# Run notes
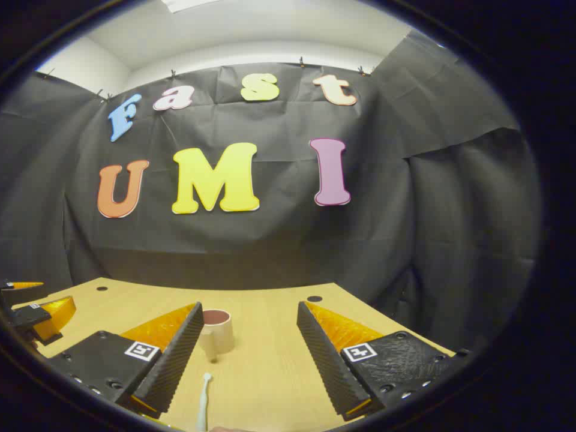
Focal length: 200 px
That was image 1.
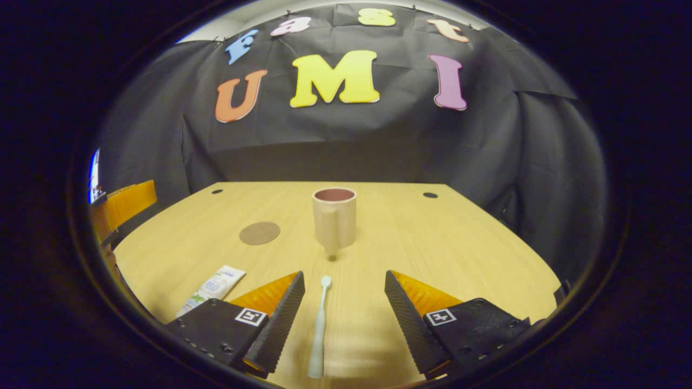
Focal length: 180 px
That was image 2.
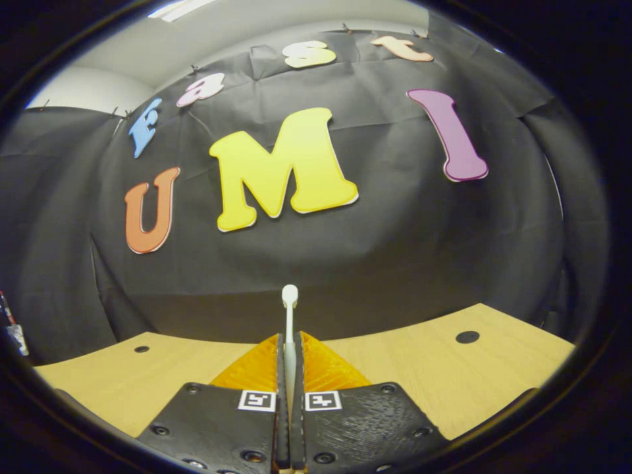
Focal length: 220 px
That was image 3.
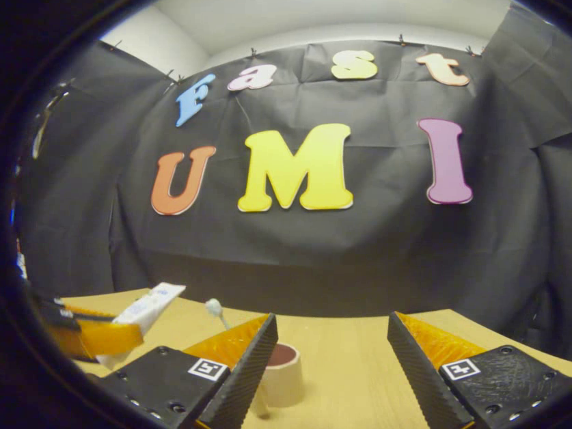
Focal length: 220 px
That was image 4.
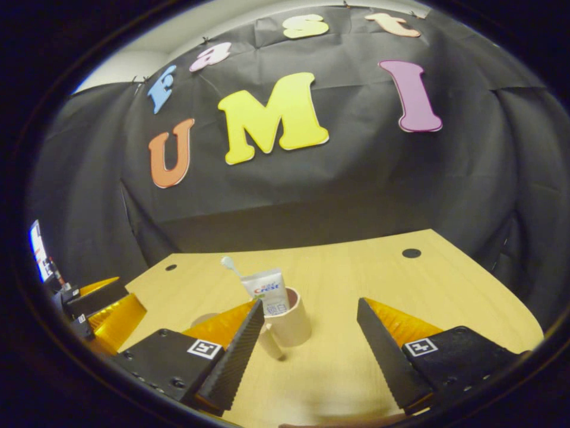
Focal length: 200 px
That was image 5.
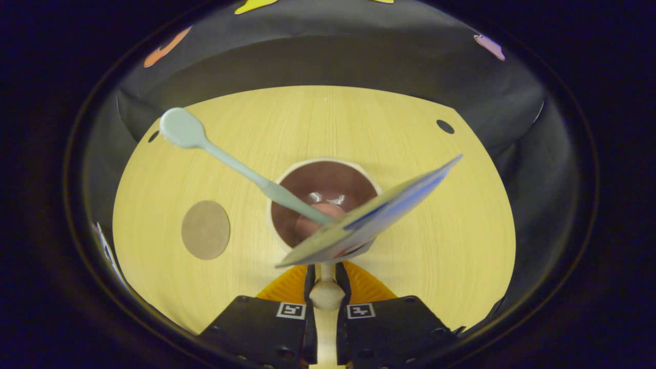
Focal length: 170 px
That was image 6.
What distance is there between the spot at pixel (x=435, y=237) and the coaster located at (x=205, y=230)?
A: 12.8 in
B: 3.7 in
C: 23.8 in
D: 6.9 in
A
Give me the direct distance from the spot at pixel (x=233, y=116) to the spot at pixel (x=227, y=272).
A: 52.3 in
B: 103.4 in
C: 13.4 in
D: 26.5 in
C
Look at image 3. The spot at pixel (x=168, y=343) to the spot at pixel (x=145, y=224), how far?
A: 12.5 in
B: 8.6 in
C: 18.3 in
C
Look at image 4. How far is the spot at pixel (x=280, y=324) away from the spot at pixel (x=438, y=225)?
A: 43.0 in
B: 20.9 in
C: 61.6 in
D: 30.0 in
B
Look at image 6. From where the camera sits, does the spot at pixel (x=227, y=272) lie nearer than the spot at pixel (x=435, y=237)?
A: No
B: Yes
B
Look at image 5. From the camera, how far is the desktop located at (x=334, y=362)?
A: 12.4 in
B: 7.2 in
B
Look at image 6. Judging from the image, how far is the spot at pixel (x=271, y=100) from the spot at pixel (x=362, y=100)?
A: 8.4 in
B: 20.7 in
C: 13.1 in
A
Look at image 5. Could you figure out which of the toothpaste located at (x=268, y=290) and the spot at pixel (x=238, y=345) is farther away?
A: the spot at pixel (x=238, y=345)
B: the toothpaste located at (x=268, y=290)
B
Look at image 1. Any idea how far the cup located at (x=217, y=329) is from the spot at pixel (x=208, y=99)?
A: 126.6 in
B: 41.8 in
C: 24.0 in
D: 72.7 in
B
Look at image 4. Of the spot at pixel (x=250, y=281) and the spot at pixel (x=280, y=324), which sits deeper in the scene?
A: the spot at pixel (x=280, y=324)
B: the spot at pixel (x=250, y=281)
B
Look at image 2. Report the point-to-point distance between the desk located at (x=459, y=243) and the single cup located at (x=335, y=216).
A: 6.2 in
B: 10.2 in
B
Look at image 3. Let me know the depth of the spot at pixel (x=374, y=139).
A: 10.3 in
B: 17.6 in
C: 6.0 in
B
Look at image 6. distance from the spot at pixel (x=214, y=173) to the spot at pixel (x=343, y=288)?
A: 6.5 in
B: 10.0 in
B
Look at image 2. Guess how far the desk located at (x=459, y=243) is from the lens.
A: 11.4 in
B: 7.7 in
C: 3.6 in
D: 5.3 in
A
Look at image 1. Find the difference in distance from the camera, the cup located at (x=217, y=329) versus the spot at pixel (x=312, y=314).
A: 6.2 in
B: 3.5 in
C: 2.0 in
A
